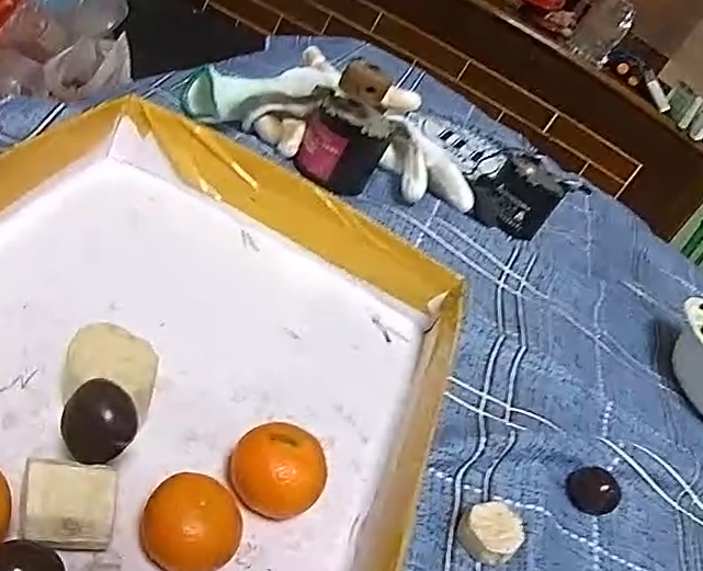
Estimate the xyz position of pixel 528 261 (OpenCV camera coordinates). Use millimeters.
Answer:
(133, -21, 502)

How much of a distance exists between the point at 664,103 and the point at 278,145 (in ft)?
3.348

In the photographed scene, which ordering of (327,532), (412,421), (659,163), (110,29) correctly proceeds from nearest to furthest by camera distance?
1. (327,532)
2. (412,421)
3. (110,29)
4. (659,163)

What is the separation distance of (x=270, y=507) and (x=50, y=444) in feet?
0.284

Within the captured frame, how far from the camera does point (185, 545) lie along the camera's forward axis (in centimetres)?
20.0

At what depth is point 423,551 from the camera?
0.262 m

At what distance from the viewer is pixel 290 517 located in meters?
0.240

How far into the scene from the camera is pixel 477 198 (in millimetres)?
532

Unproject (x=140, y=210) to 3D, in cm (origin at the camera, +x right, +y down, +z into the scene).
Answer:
(-11.5, -4.4, 35.9)

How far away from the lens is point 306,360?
32.5cm

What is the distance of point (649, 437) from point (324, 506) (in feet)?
0.857

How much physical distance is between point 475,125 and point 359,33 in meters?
0.649

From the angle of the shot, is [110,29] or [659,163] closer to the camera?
[110,29]

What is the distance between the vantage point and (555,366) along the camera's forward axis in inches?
16.35

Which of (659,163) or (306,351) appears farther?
(659,163)

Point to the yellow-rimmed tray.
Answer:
(419, 404)

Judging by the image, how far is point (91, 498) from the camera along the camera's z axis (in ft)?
0.630

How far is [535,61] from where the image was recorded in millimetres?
1218
